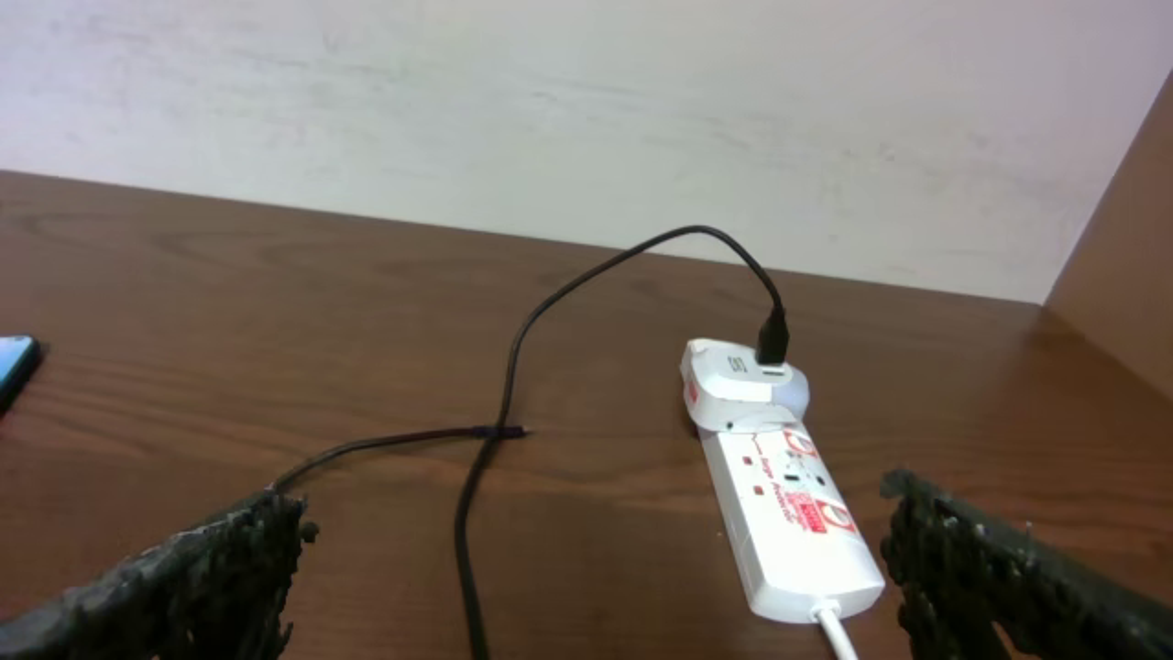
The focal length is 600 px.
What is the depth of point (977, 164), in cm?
55.4
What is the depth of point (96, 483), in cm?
28.6
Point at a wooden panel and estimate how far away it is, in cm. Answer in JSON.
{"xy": [1128, 275], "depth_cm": 53.6}
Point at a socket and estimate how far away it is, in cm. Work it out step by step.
Position in the image: (779, 495)
Endpoints: (728, 344), (823, 610)
Size in the image = sqrt((823 - 728)^2 + (610 - 344)^2) = 282 px
True size: about 14.5 cm
Distance from the camera = focal length * true size / size in the image = 600 * 14.5 / 282 = 30.9 cm
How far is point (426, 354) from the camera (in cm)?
41.0
